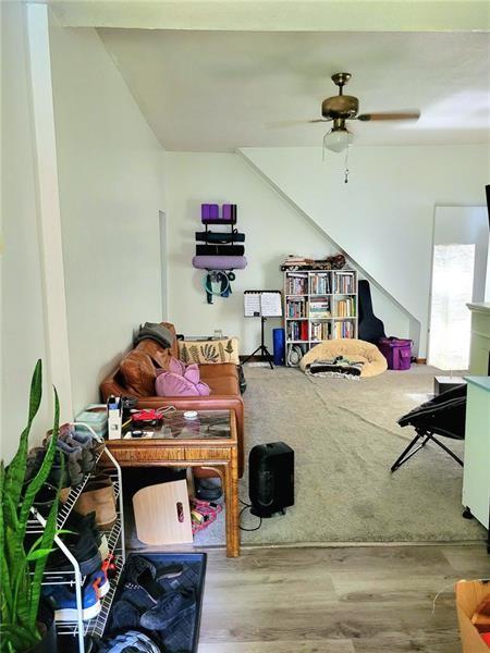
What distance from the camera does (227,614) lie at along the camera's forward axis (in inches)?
69.1

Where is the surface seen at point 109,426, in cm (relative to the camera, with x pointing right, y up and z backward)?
(-66, -49, -212)

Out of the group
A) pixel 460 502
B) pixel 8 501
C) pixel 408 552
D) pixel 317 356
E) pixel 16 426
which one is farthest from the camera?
pixel 317 356

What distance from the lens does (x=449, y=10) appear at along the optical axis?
71.5 inches

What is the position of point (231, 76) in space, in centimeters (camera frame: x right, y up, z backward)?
(-10, 191, -332)

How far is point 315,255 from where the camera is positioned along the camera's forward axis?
6109mm

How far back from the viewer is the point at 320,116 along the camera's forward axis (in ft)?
14.2

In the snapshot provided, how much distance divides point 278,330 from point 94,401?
370cm

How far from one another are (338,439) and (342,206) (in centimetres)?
343

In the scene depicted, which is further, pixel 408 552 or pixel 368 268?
pixel 368 268

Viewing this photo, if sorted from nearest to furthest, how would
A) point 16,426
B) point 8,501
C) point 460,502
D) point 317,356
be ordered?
point 8,501
point 16,426
point 460,502
point 317,356

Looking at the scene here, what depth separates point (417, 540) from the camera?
7.23 feet

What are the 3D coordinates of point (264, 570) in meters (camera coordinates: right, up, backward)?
(0.09, -1.12, -2.00)

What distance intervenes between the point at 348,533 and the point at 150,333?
2305mm

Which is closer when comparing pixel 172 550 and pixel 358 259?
pixel 172 550

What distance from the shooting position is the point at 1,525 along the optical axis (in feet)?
3.83

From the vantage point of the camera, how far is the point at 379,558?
82.0 inches

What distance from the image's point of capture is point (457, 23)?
75.1 inches

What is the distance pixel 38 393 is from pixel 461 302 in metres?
5.76

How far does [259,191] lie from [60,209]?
4289mm

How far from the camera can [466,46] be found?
2.87 metres

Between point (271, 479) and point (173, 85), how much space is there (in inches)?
122
